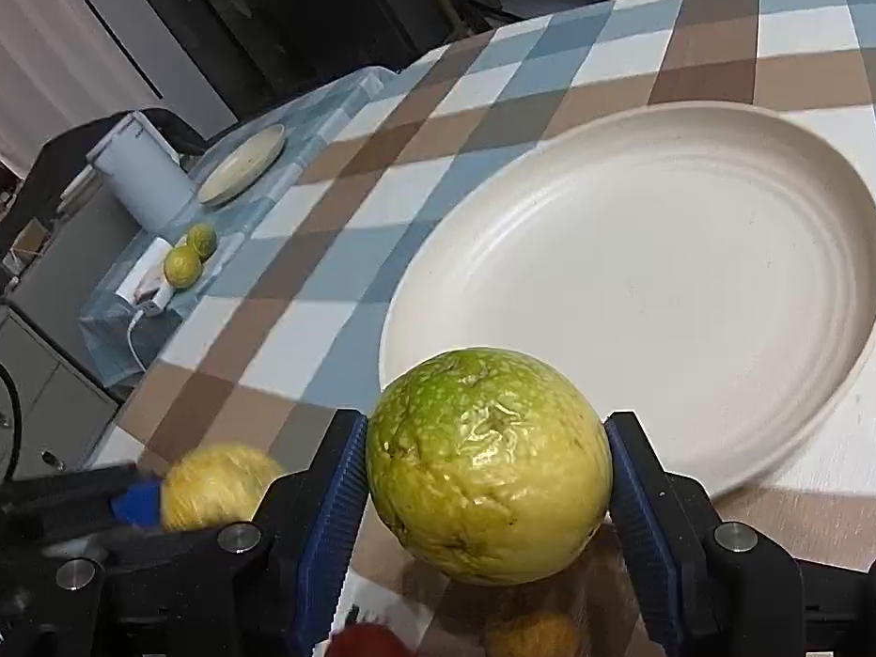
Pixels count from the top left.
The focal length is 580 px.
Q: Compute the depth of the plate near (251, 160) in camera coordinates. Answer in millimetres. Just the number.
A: 915
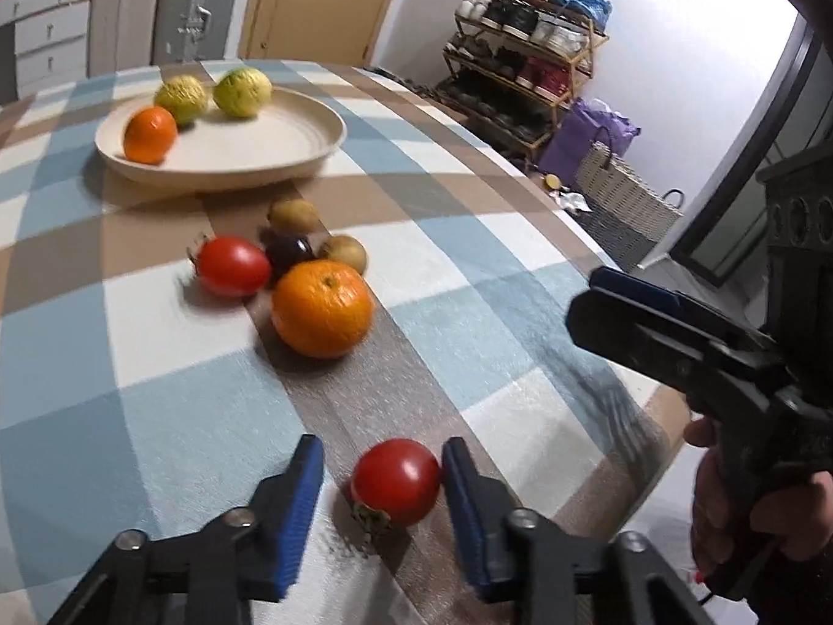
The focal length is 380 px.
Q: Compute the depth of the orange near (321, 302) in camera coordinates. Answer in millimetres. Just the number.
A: 140
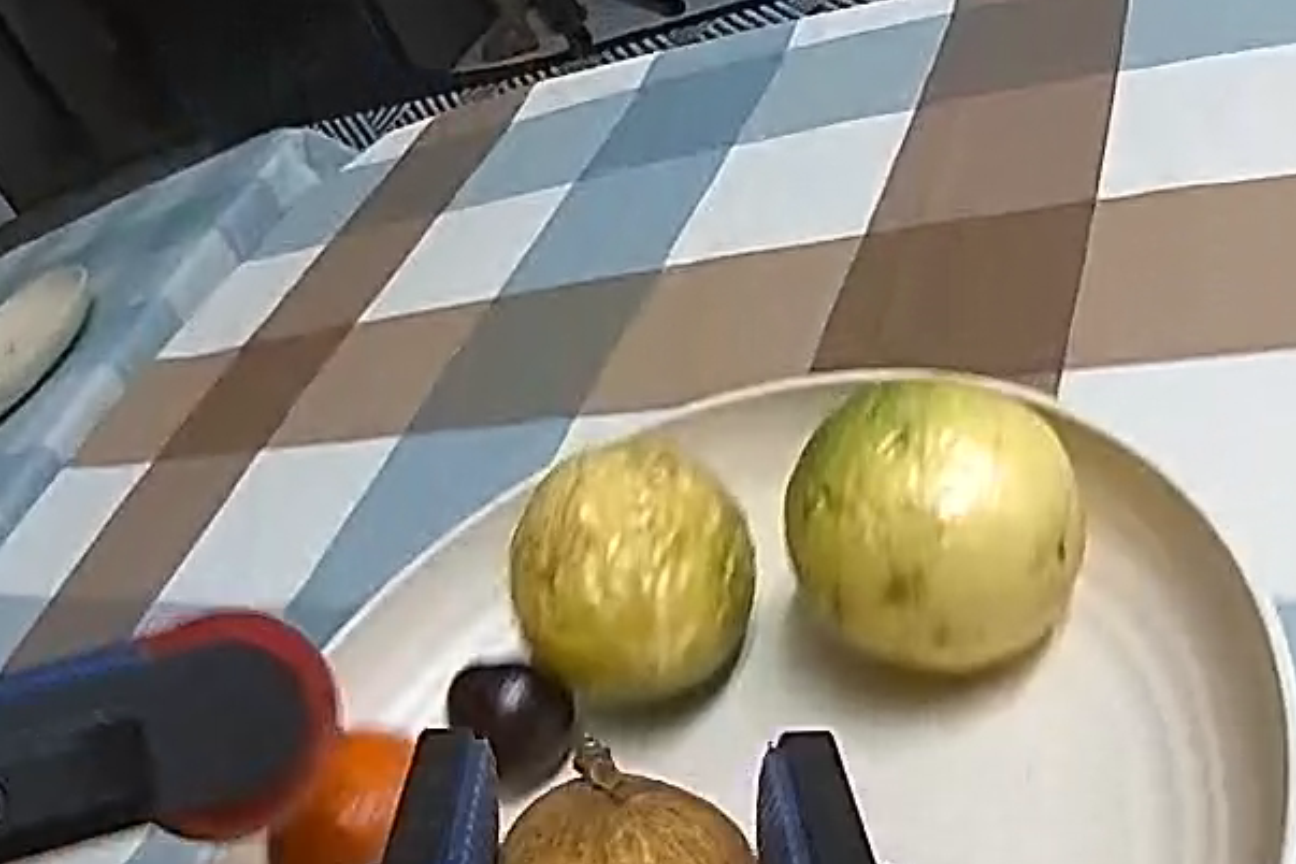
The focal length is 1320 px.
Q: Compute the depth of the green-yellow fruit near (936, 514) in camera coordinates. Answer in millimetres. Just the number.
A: 195
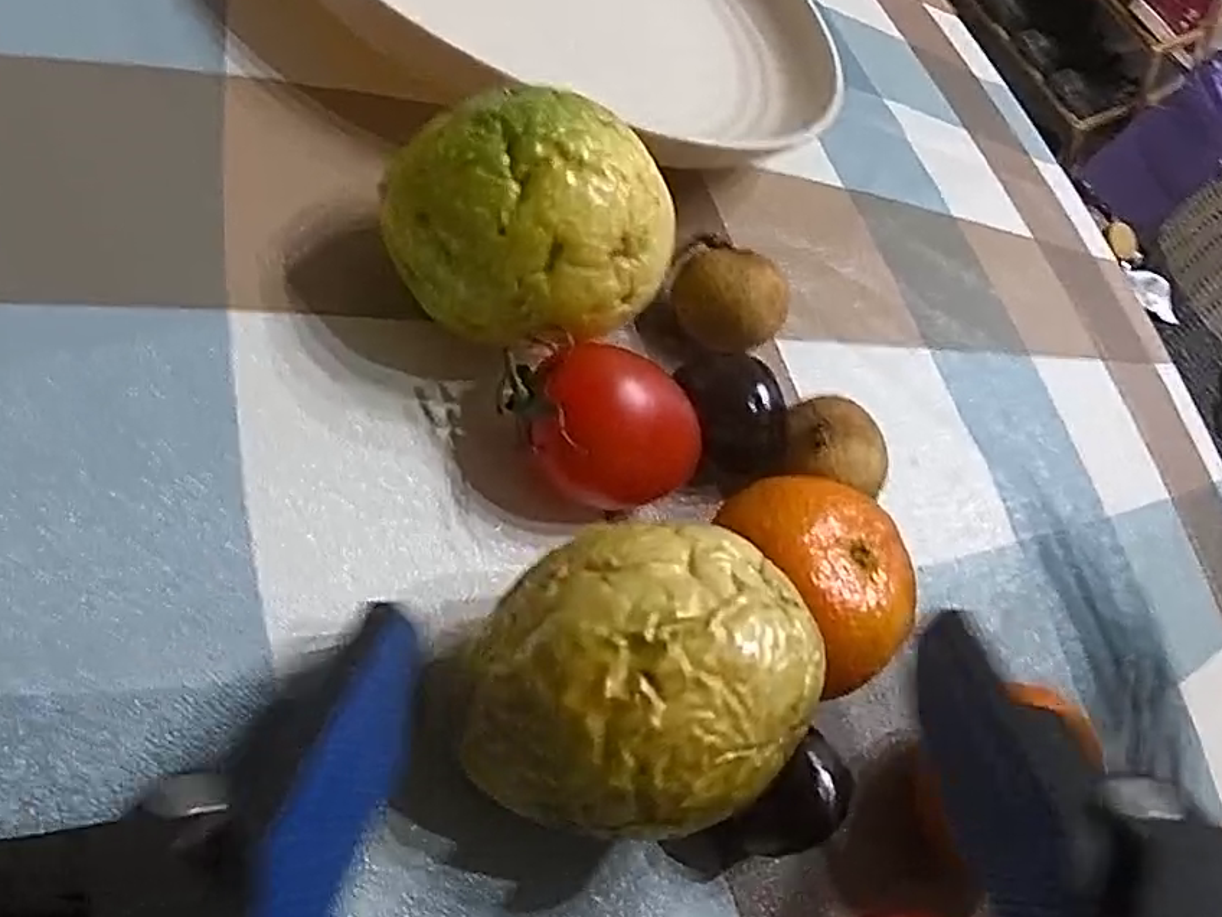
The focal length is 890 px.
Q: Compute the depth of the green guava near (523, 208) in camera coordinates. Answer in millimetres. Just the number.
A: 134
